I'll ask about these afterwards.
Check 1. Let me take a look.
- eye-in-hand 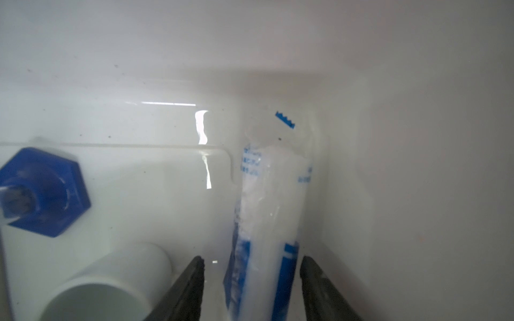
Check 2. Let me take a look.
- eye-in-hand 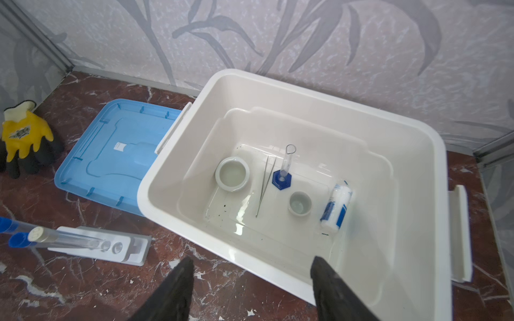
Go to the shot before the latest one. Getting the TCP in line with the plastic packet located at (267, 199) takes 8 mm to the right and 41 mm up.
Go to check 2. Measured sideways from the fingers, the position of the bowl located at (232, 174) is 34 mm to the left.
